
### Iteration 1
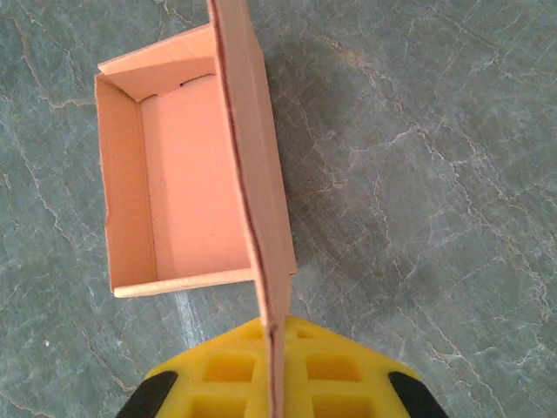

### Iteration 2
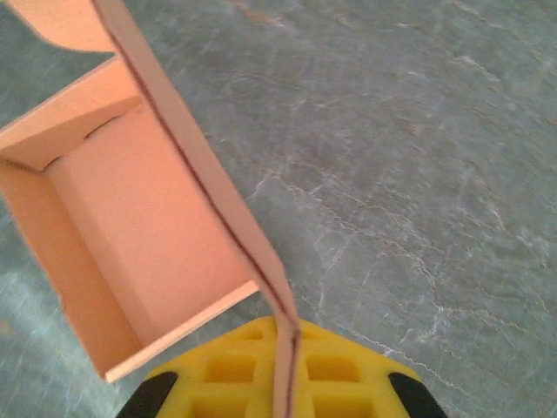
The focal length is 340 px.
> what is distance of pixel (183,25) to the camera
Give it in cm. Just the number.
24.4
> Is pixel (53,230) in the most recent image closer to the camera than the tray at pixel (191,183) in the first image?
Yes
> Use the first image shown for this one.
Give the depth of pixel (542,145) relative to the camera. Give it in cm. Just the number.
19.7
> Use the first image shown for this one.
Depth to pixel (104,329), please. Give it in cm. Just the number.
25.1
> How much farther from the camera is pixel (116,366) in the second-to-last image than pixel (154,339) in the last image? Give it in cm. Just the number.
3.8
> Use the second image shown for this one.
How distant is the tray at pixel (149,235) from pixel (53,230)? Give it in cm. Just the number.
5.4
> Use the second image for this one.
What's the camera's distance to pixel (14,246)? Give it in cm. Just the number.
21.8
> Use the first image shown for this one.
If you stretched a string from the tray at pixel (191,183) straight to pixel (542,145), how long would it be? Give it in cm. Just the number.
22.0
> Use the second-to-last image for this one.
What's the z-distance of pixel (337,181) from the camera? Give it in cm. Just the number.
22.1
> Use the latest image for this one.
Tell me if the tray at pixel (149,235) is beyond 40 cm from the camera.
No
